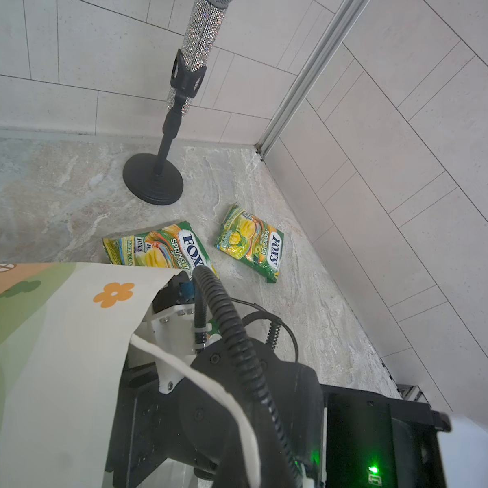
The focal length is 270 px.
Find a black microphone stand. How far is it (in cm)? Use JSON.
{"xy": [152, 175], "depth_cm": 52.2}
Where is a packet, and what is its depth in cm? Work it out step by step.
Location: (249, 239)
Endpoints: (222, 224), (279, 260)
Size in pixels = sqrt((279 - 222)^2 + (260 - 224)^2) = 67 px
True size: about 14.3 cm
Depth = focal length * true size / size in pixels = 270 * 14.3 / 67 = 57.6 cm
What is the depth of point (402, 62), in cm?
54.4
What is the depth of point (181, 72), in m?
0.399
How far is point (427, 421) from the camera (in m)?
0.174
